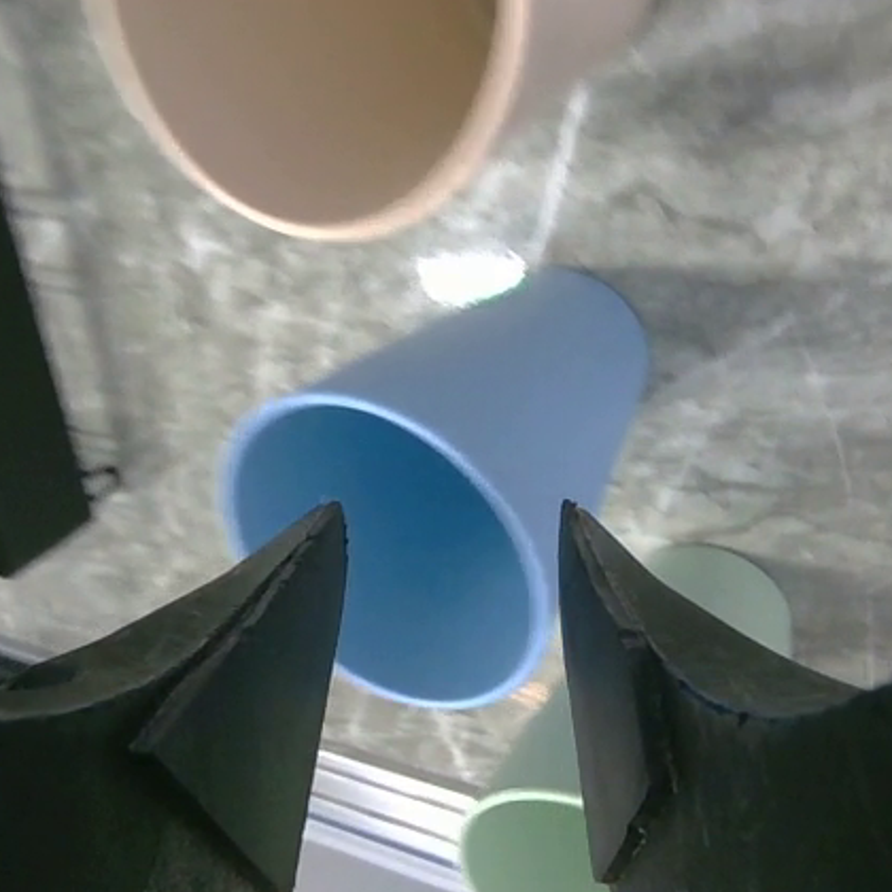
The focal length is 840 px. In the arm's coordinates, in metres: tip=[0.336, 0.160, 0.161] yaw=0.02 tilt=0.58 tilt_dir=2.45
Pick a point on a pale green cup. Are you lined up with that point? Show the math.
Pale green cup: pixel (525, 839)
Spot straight below the gripper: (500, 467)
Error right in the image ≈ 0.000 m
Error up in the image ≈ -0.143 m
Image right, in the arm's axes = (cos(yaw), sin(yaw)) = (cos(0.02), sin(0.02)) = (1.000, 0.020)
Image up, in the arm's axes = (-sin(yaw), cos(yaw)) = (-0.020, 1.000)
Move = error right · image right + error up · image up = 0.000 · (1.000, 0.020) + (-0.143) · (-0.020, 1.000) = (0.003, -0.143) m
Goal = tip + move = (0.336, 0.160) + (0.003, -0.143) = (0.339, 0.017) m
Length of the move = √(0.003² + (-0.143)²) = 0.143 m
Lined up (within 0.02 m)? 0.143 ≥ 0.02, so no
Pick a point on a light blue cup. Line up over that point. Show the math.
Light blue cup: pixel (453, 438)
Spot straight below the gripper: (500, 467)
Error right in the image ≈ -0.010 m
Error up in the image ≈ 0.004 m
Image right, in the arm's axes = (cos(yaw), sin(yaw)) = (cos(0.02), sin(0.02)) = (1.000, 0.020)
Image up, in the arm's axes = (-sin(yaw), cos(yaw)) = (-0.020, 1.000)
Move = error right · image right + error up · image up = -0.010 · (1.000, 0.020) + 0.004 · (-0.020, 1.000) = (-0.010, 0.004) m
Goal = tip + move = (0.336, 0.160) + (-0.010, 0.004) = (0.326, 0.164) m
Length of the move = √((-0.010)² + 0.004²) = 0.011 m
Lined up before moving (within 0.02 m)? 0.011 < 0.02, so yes
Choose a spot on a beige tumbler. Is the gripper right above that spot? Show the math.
Beige tumbler: pixel (330, 71)
Spot straight below the gripper: (500, 467)
Error right in the image ≈ -0.064 m
Error up in the image ≈ 0.066 m
Image right, in the arm's axes = (cos(yaw), sin(yaw)) = (cos(0.02), sin(0.02)) = (1.000, 0.020)
Image up, in the arm's axes = (-sin(yaw), cos(yaw)) = (-0.020, 1.000)
Move = error right · image right + error up · image up = -0.064 · (1.000, 0.020) + 0.066 · (-0.020, 1.000) = (-0.065, 0.065) m
Goal = tip + move = (0.336, 0.160) + (-0.065, 0.065) = (0.271, 0.225) m
Length of the move = √((-0.065)² + 0.065²) = 0.092 m
Lined up (within 0.02 m)? 0.092 ≥ 0.02, so no
